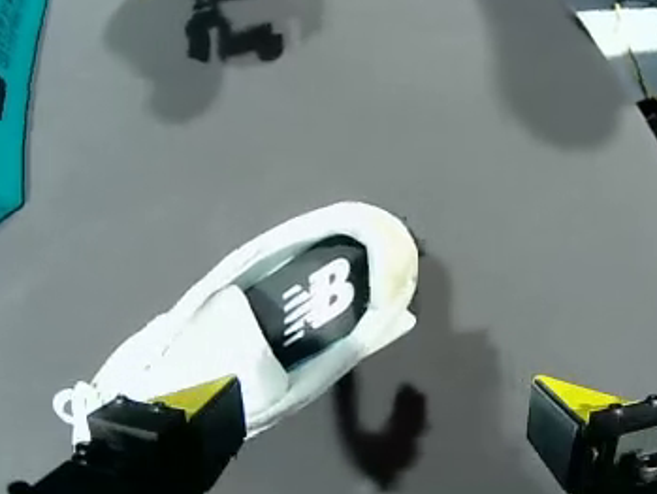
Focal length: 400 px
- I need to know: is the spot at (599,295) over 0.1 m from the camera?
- yes
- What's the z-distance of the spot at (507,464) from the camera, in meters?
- approx. 0.241 m
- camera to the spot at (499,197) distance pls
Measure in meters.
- approx. 0.280 m
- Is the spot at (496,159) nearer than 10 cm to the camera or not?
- no
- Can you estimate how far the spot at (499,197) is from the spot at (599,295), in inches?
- approx. 4.5 in
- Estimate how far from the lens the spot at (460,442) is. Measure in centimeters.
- approx. 24.9 cm
